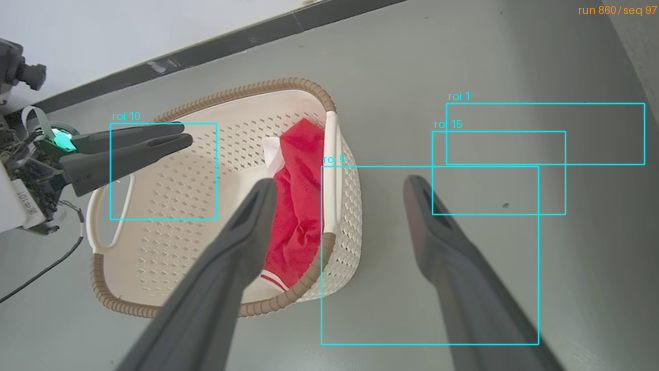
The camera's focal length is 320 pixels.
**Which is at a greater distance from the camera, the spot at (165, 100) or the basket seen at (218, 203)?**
The spot at (165, 100).

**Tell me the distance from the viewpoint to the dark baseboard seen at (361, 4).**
52.1 cm.

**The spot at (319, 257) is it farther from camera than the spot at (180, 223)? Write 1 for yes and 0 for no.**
0

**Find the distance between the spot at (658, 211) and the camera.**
29.5 cm.

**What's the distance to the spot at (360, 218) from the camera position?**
36.8 cm.

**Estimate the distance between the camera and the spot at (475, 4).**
45.6 cm.

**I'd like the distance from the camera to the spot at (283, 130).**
40.5 cm.

